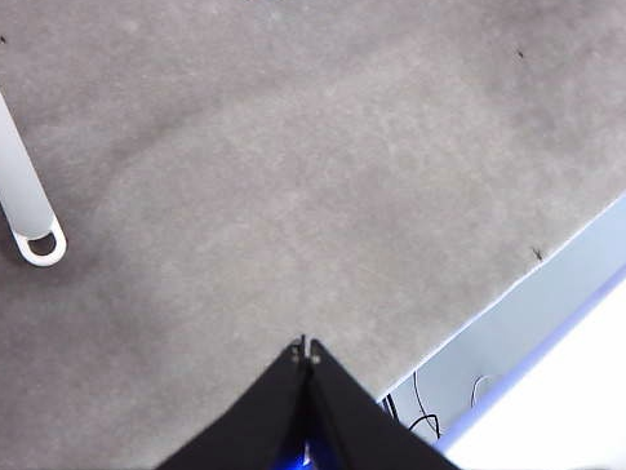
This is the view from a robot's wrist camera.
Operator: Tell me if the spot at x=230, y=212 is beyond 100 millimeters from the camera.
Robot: Yep
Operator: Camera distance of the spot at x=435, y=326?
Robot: Maybe 33.3 centimeters.
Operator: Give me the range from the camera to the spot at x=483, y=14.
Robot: 44.3 centimeters or so.
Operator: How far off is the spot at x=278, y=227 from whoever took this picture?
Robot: That's 31.3 centimeters.
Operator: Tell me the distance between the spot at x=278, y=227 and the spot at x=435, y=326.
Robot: That's roughly 10.6 centimeters.
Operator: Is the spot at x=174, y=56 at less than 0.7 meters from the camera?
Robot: Yep
